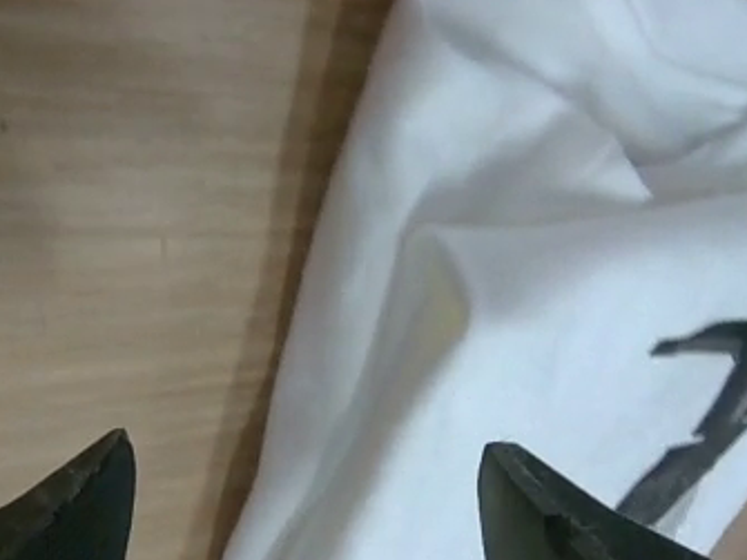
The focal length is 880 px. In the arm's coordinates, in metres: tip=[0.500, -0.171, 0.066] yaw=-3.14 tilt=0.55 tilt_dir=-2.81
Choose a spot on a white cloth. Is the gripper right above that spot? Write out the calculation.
White cloth: at (609, 159)
Spot straight below the gripper: (188, 280)
Error right in the picture ≈ 0.092 m
Error up in the picture ≈ 0.015 m
Picture right, in the arm's axes = (cos(yaw), sin(yaw)) = (cos(-3.14), sin(-3.14)) = (-1.000, -0.002)
Picture up, in the arm's axes = (-sin(yaw), cos(yaw)) = (0.002, -1.000)
Move = error right · picture right + error up · picture up = 0.092 · (-1.000, -0.002) + 0.015 · (0.002, -1.000) = (-0.092, -0.015) m
Goal = tip + move = (0.500, -0.171) + (-0.092, -0.015) = (0.408, -0.186) m
Distance to move = √((-0.092)² + (-0.015)²) = 0.093 m
Lined up (within 0.02 m)? 0.093 ≥ 0.02, so no
